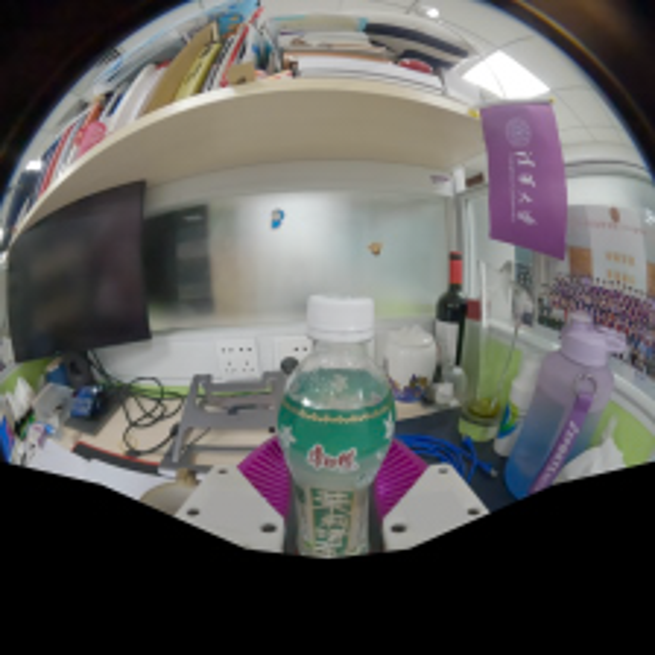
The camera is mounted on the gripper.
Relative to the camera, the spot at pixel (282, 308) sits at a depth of 50.4 cm.
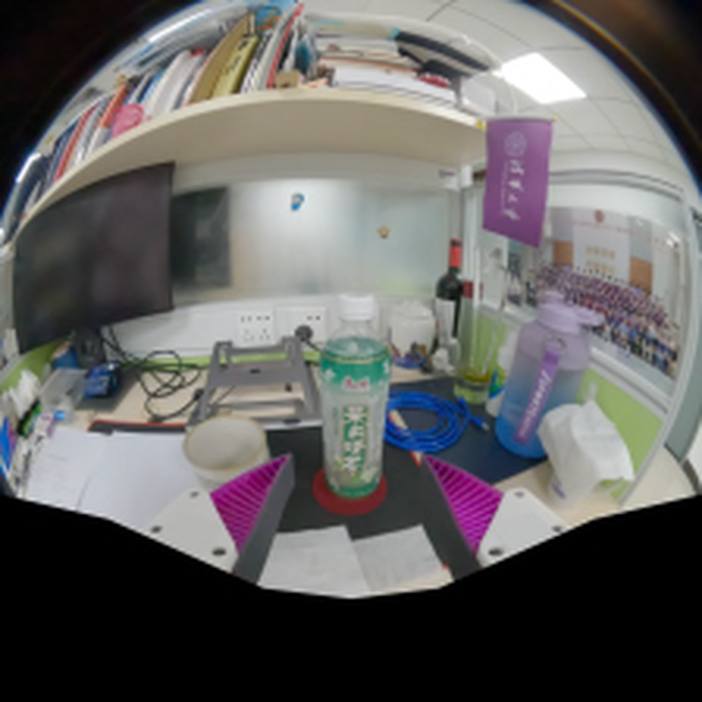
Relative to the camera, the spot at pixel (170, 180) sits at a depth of 36.4 cm.
